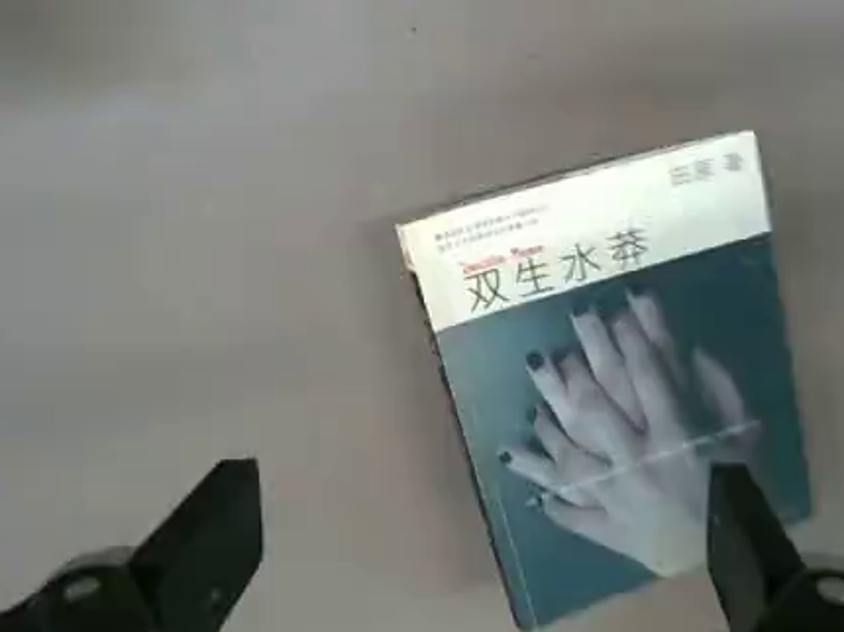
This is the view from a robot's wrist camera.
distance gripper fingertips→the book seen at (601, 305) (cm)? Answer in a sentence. The fingertips are 20.0cm from the book.
